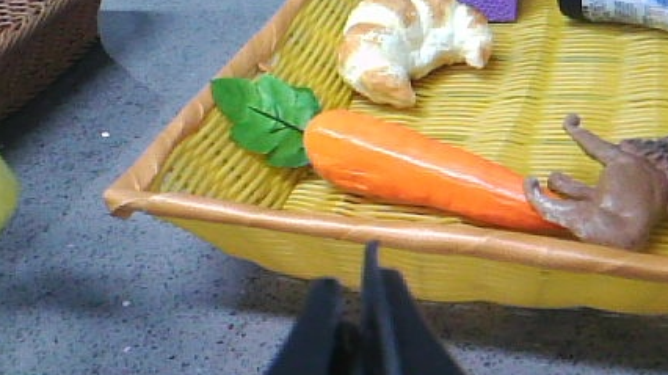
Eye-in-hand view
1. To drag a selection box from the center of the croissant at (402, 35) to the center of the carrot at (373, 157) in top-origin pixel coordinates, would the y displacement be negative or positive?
positive
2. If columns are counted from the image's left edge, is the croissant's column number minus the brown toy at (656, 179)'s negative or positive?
negative
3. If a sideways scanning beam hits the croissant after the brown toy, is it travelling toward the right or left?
left
